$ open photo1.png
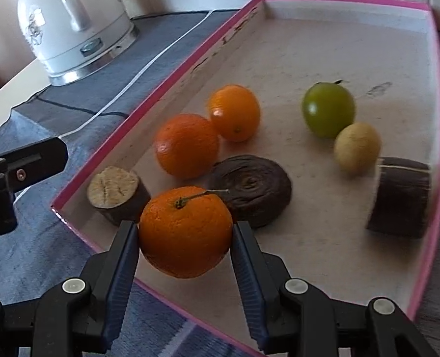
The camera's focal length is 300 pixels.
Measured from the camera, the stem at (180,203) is 0.114 m away.
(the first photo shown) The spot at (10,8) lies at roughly 0.656 m from the camera.
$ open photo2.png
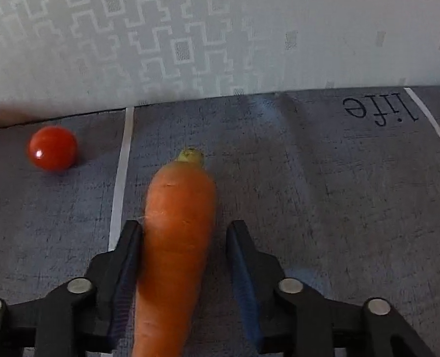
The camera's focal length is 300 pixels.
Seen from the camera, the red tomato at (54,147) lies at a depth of 0.144 m.
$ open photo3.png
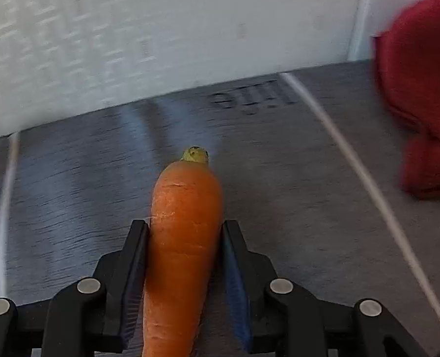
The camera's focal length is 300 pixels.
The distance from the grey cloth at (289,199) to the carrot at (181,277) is 0.067 m.
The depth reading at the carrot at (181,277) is 0.104 m.
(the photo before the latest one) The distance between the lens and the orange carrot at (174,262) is 0.104 m.
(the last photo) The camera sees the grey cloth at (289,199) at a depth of 0.144 m.
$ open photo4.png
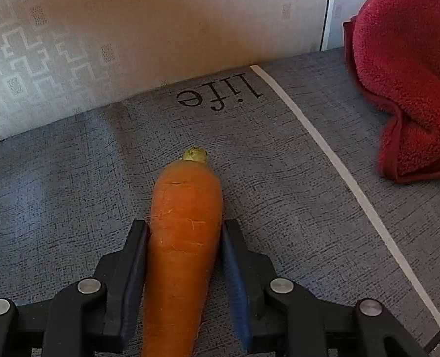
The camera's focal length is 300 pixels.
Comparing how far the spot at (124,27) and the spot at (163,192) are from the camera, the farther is the spot at (124,27).
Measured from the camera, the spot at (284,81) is 0.191 m away.
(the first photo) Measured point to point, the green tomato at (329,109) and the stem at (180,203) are 0.100 m apart.
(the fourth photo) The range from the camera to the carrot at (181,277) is 0.103 m.
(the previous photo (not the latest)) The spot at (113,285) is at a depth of 0.080 m.
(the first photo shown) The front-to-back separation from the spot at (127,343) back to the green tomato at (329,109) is 0.028 m.
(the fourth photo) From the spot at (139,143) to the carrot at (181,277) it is 0.086 m.
